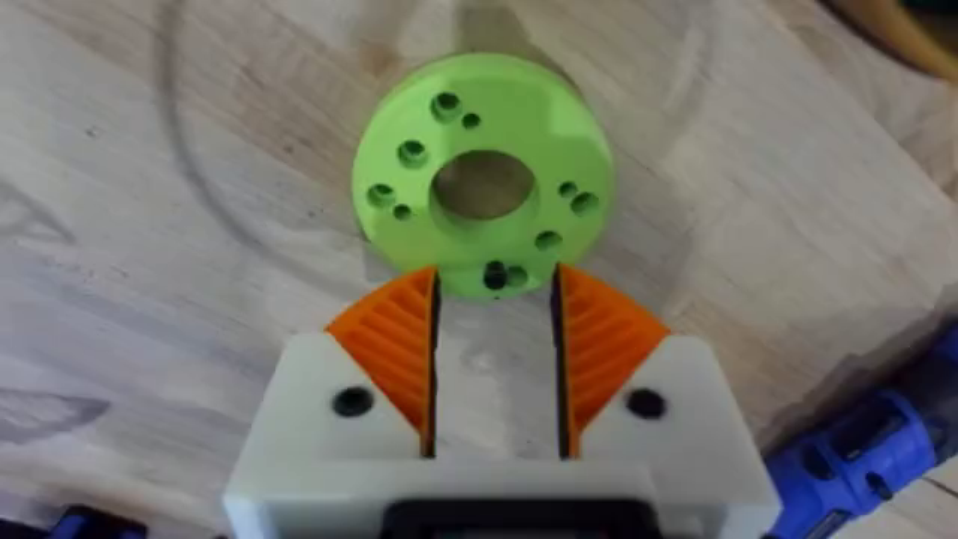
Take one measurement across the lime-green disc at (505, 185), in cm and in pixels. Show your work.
Actual size ≈ 8.9 cm
Endpoints: (372, 117), (597, 233)
Size in pixels = √((597 − 372)² + (233 − 117)²) = 253 px
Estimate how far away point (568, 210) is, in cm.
18.8
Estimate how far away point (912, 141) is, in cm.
20.1
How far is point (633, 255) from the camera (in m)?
0.226
